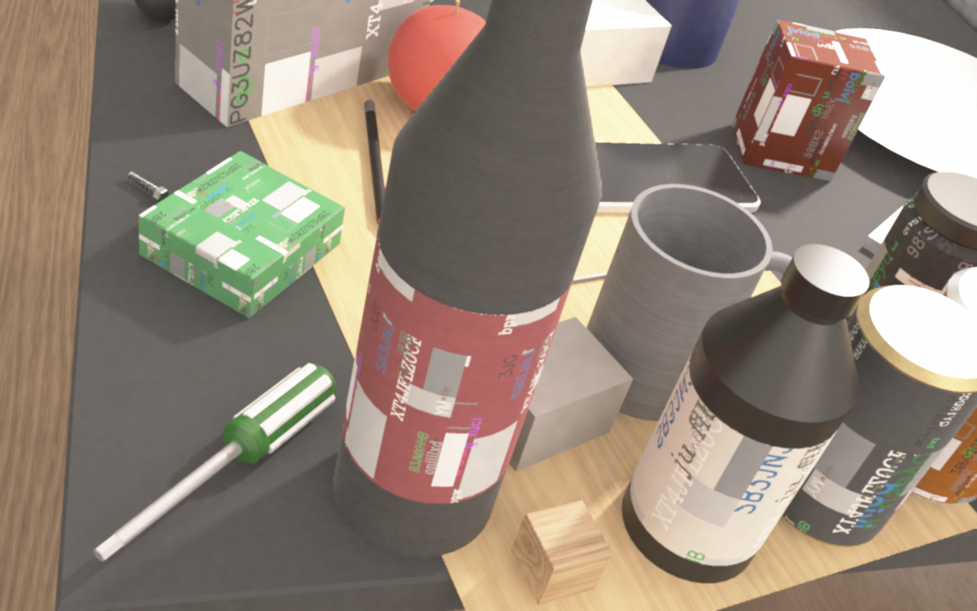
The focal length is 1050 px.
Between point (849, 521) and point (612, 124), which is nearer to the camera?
point (849, 521)

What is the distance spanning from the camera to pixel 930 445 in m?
0.47

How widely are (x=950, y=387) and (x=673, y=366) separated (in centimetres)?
13.5

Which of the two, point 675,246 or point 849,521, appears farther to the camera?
point 675,246

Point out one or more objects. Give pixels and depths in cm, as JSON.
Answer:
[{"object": "can", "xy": [891, 412], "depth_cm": 45.8}, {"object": "box", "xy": [241, 232], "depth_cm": 55.8}]

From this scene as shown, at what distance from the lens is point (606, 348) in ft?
1.79

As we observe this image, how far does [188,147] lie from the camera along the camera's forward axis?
2.133ft

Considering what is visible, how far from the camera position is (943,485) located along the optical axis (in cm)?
54.4

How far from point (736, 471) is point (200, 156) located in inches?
15.14

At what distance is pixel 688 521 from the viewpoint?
46.5 cm

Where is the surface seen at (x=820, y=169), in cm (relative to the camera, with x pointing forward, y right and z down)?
(77.4, 24.4, -10.0)

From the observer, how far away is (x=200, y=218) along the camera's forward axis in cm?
56.0

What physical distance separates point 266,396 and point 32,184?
1.61 m

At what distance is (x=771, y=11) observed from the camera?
0.99 metres

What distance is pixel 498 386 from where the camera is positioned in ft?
1.30

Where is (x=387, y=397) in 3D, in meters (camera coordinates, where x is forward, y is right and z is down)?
(0.409, -0.039, 0.036)

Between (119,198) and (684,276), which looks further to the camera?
(119,198)

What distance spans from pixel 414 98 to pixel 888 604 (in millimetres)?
855
